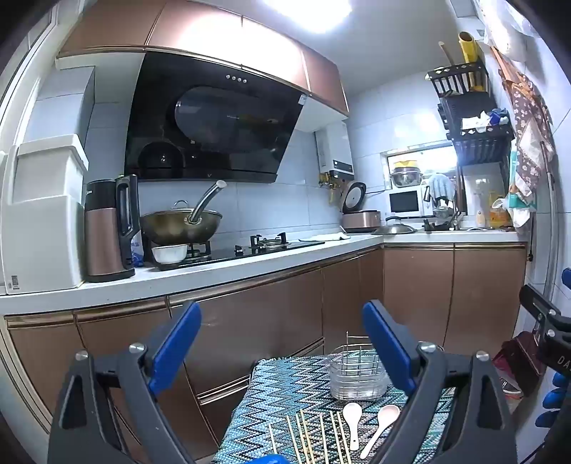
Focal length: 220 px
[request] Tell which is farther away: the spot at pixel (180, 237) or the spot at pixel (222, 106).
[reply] spot at pixel (222, 106)
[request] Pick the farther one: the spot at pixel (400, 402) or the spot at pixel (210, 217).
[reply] spot at pixel (210, 217)
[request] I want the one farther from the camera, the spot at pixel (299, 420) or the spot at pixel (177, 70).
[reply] spot at pixel (177, 70)
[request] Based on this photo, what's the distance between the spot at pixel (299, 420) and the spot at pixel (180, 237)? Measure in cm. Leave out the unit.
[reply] 64.7
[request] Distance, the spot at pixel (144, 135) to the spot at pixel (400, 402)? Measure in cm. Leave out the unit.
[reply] 124.4
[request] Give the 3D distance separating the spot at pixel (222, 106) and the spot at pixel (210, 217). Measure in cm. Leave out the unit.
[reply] 50.9
